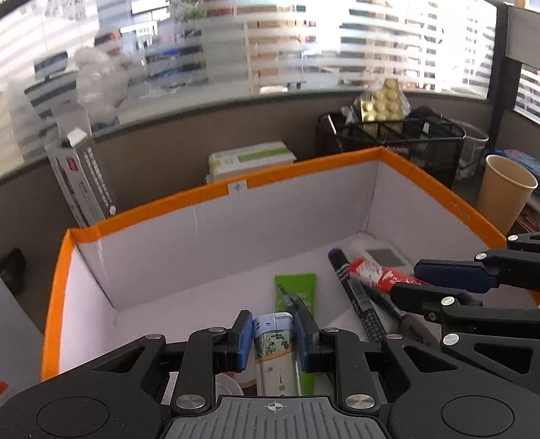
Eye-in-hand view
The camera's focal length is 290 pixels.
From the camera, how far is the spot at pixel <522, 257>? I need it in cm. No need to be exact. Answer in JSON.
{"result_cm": 11}

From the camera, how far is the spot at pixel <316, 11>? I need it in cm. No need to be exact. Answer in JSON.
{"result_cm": 28}

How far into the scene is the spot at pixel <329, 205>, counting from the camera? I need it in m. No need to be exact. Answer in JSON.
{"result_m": 0.27}

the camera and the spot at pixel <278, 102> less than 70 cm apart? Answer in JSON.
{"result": true}

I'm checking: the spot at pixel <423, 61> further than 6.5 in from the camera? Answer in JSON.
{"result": true}

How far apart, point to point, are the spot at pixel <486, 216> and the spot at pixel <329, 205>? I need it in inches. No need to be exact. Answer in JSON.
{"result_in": 9}

